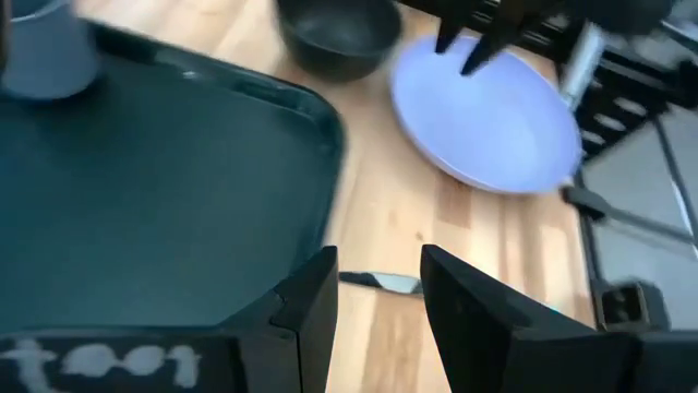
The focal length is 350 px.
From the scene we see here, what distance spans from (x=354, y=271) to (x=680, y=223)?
204.5 centimetres

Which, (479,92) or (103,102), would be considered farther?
(479,92)

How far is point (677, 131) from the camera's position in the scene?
2.054 metres

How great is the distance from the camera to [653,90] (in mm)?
606

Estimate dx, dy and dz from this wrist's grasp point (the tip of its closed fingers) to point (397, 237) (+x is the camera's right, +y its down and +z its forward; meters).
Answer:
(0.036, 0.018, 0.248)

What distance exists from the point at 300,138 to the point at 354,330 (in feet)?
0.671

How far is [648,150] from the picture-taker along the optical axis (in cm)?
189.7

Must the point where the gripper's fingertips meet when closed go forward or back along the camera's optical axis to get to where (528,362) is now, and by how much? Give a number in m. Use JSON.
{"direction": "back", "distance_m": 0.055}

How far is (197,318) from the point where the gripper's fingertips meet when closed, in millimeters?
224

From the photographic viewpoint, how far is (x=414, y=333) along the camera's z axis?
0.315 meters

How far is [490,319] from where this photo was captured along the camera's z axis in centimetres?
6.5

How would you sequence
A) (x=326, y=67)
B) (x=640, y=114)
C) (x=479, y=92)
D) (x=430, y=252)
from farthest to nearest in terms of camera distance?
(x=640, y=114) → (x=479, y=92) → (x=326, y=67) → (x=430, y=252)

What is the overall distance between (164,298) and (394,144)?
28.3 cm

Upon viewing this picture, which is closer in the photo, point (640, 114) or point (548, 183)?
point (548, 183)

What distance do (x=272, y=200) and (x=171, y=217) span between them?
89mm

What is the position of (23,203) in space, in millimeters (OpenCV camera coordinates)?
(-268, 3, 286)

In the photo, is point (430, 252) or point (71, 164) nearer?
point (430, 252)

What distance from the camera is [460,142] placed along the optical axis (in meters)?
0.444

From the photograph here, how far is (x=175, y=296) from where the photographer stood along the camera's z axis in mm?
279

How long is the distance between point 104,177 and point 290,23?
0.878ft

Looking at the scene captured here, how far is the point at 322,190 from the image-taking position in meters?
0.354

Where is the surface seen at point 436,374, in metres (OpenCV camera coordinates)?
(0.073, 0.150, 0.302)

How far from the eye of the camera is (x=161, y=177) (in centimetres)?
32.5

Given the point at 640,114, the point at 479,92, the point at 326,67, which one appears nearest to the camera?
the point at 326,67

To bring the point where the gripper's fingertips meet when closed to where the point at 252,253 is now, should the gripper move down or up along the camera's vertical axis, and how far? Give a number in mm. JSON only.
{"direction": "down", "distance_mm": 28}

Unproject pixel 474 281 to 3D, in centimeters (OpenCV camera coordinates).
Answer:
(2.8, 1.8, 8.0)

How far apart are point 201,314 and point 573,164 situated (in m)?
0.438
